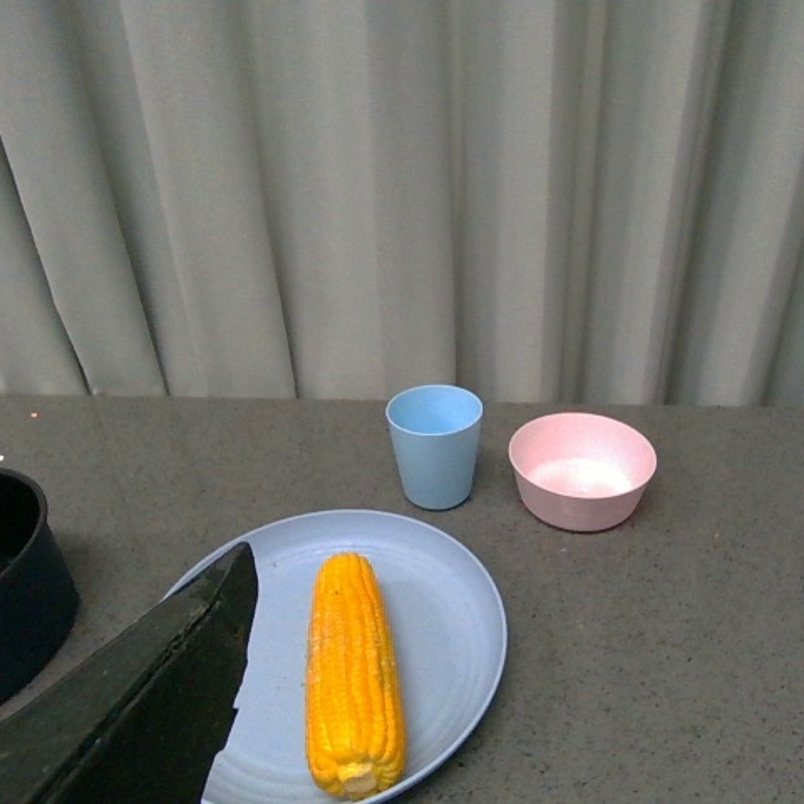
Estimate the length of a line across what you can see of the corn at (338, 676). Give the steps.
Physical size ≈ 4.9 cm
Opposite edges: (307, 676), (397, 676)
Size in the image = 397 − 307 = 90 px
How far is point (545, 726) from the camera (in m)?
0.384
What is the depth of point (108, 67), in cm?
57.5
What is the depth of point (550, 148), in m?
0.588
